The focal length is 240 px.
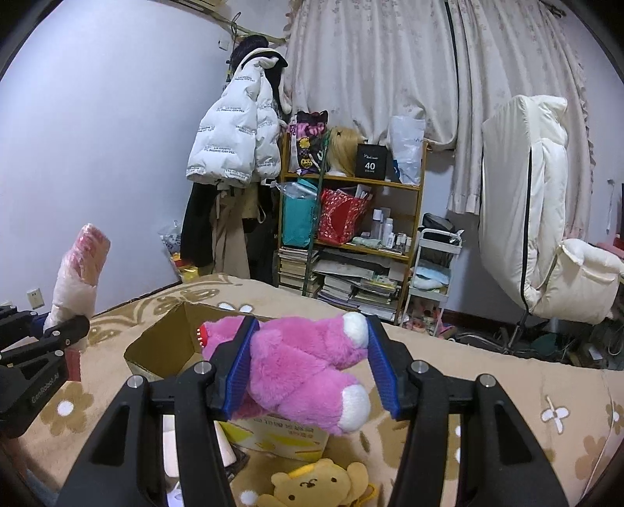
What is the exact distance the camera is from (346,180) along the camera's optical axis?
3.540 feet

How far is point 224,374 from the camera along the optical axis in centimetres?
7.3

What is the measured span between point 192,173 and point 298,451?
99.4 cm

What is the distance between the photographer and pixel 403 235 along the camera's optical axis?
1130 mm

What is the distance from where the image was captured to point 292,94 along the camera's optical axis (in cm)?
120.1

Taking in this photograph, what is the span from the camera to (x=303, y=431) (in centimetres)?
17.9

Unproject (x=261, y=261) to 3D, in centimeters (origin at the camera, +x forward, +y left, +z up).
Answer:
(133.2, 27.8, -1.3)

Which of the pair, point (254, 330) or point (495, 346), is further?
point (495, 346)

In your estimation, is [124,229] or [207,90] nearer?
[124,229]

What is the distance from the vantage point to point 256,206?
1.26 metres

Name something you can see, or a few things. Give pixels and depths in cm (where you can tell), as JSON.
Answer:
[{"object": "open cardboard box", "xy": [164, 343], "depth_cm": 28.1}, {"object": "white puffer jacket", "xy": [234, 144], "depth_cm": 89.6}, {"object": "yellow plush bear", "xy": [316, 484]}, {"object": "small white cart", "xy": [433, 269], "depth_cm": 105.2}, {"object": "pink plush bear", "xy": [304, 363], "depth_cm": 9.3}, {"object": "wooden shelf", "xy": [383, 253], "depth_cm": 108.8}]

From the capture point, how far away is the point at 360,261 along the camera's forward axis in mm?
1200

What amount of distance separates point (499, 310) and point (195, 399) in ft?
5.19

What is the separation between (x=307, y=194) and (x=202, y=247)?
60.9cm

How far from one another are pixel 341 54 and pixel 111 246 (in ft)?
5.44

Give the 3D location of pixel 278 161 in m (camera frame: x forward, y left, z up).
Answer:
(1.105, 0.157, 0.477)

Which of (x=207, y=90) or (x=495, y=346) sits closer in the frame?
(x=495, y=346)

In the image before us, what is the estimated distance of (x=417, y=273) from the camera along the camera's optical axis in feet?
3.35
